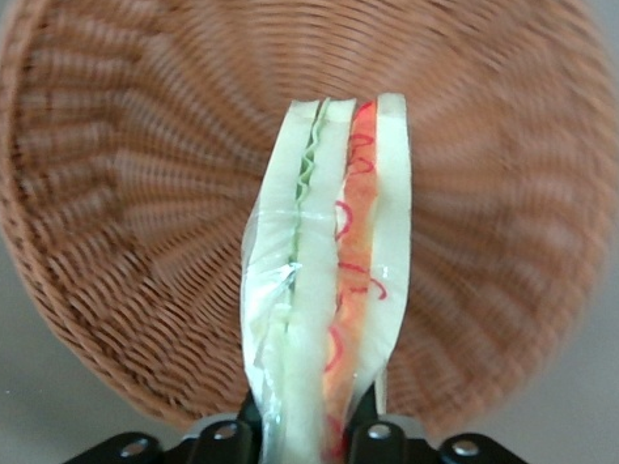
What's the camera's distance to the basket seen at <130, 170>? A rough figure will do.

292 millimeters.

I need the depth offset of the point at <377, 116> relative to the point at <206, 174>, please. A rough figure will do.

-121 millimeters.

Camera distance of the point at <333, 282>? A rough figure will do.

139 millimeters.

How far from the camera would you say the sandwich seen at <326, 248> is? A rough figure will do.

143 millimeters.

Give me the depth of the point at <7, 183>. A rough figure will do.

252 millimeters.

